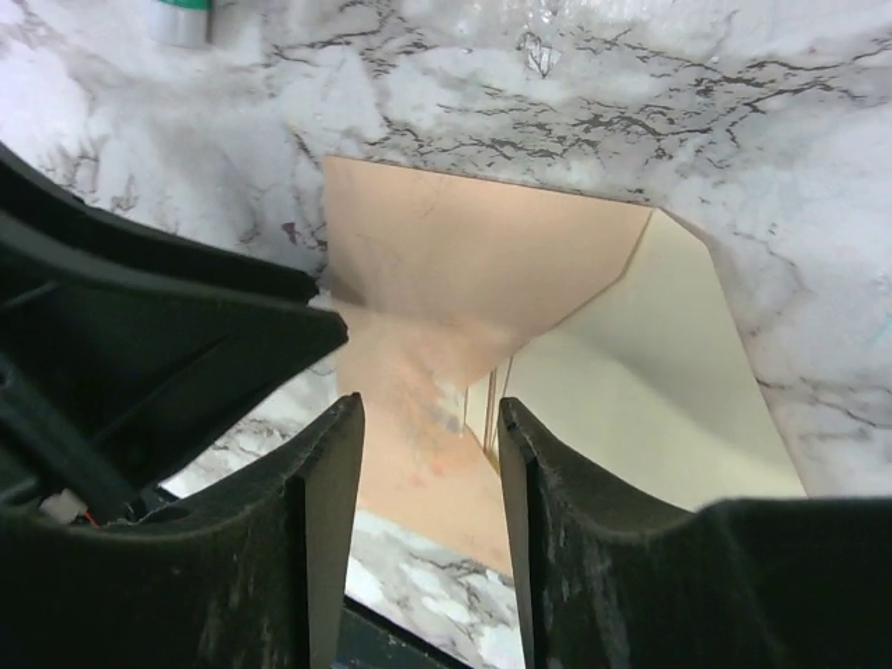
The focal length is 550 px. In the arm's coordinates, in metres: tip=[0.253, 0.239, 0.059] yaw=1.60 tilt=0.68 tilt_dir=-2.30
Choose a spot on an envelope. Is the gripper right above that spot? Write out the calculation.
Envelope: pixel (468, 282)
Going straight down, the gripper lands at: (500, 347)
Error right in the image ≈ -0.011 m
Error up in the image ≈ 0.021 m
Image right, in the arm's axes = (cos(yaw), sin(yaw)) = (cos(1.60), sin(1.60)) = (-0.029, 1.000)
Image up, in the arm's axes = (-sin(yaw), cos(yaw)) = (-1.000, -0.029)
Move = error right × image right + error up × image up = -0.011 × (-0.029, 1.000) + 0.021 × (-1.000, -0.029) = (-0.021, -0.012) m
Target = tip + move = (0.253, 0.239) + (-0.021, -0.012) = (0.232, 0.227) m
Distance to move = √((-0.021)² + (-0.012)²) = 0.024 m
Lined up (within 0.02 m)? 0.024 ≥ 0.02, so no
